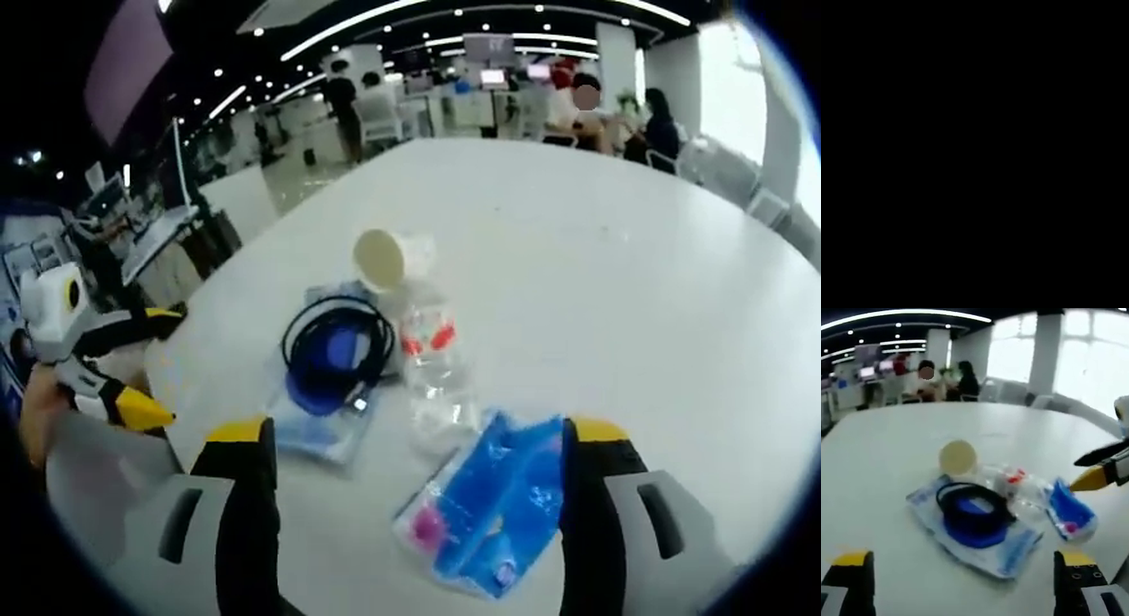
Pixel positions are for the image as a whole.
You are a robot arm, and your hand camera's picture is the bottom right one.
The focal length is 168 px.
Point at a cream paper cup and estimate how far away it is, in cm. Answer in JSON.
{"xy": [959, 458], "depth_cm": 31.3}
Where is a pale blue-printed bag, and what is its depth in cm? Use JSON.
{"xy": [976, 538], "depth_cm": 22.9}
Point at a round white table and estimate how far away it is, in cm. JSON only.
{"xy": [861, 487], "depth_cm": 31.0}
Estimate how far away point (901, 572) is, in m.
0.19
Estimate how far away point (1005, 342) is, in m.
2.76
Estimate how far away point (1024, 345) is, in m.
2.36
